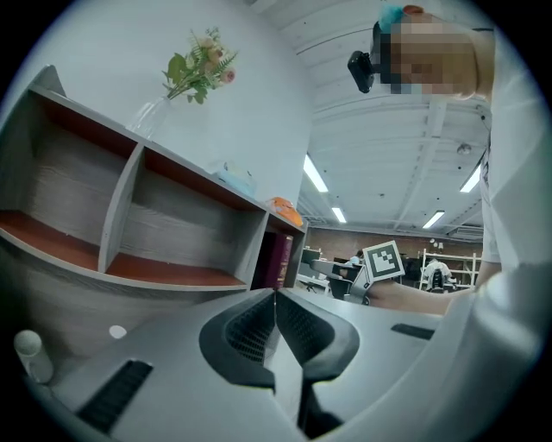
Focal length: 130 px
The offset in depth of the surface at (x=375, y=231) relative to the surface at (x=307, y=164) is 261.8 cm.
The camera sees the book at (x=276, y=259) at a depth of 39.1 cm.
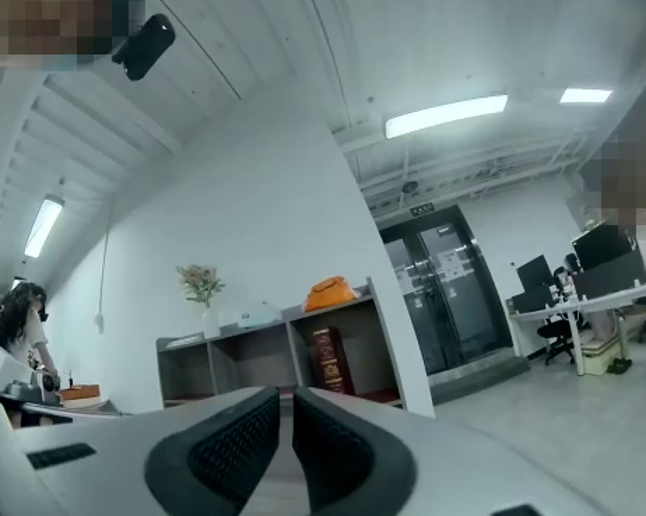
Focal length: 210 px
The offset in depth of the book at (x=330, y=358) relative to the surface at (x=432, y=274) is -292.0 cm.
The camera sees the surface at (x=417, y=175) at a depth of 270.5 cm.
